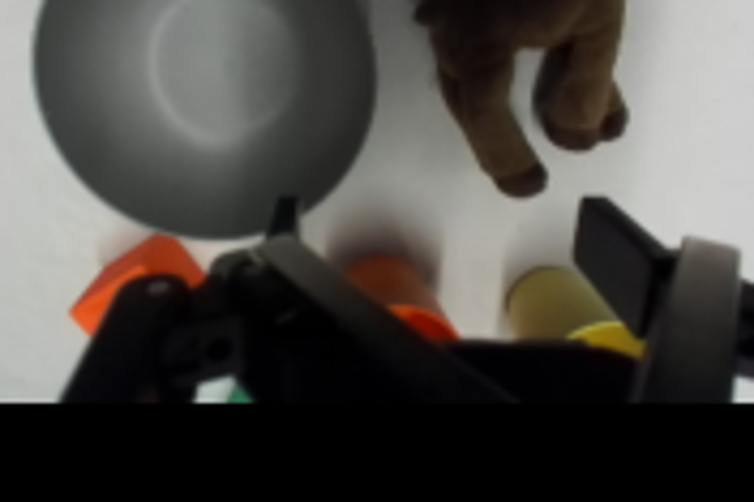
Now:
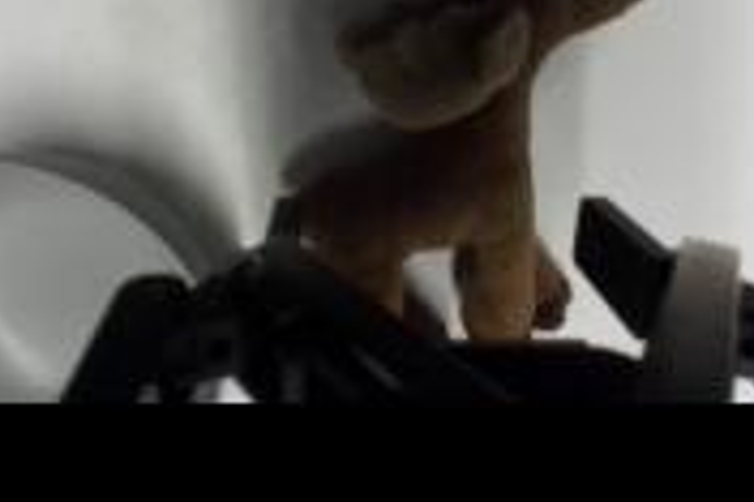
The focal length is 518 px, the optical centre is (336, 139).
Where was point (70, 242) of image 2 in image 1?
[228, 27]
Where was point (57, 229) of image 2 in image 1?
[220, 14]
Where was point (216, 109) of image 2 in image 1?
out of view
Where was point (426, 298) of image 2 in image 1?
[508, 114]
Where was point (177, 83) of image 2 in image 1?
out of view
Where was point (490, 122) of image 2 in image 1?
out of view
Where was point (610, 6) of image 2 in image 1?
out of view
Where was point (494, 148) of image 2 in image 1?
out of view
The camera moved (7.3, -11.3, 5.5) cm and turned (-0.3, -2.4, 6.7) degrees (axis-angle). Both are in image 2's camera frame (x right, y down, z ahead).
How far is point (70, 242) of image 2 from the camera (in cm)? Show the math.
In image 1: (228, 27)
Lens distortion: small
Without the rotation = (228, 27) rotated by (0.3, 2.4, -6.7) degrees = (238, 37)
Shift in y = 37 - 242 = -205 px
Pixels from centre = 37 - 139 = -102 px
Depth = (focal length * move down - pixels from centre * move ahead) / shift = (518 * (-11.3) - (-102) * 5.5) / (-205) = (-5853.4 - (-561)) / (-205) = -5292.4 / (-205) = 25.8 cm
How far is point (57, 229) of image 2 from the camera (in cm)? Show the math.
In image 1: (220, 14)
Lens distortion: small
Without the rotation = (220, 14) rotated by (0.3, 2.4, -6.7) degrees = (229, 25)
Shift in y = 25 - 229 = -204 px
Pixels from centre = 25 - 139 = -114 px
Depth = (focal length * move down - pixels from centre * move ahead) / shift = (518 * (-11.3) - (-114) * 5.5) / (-204) = (-5853.4 - (-627)) / (-204) = -5226.4 / (-204) = 25.6 cm
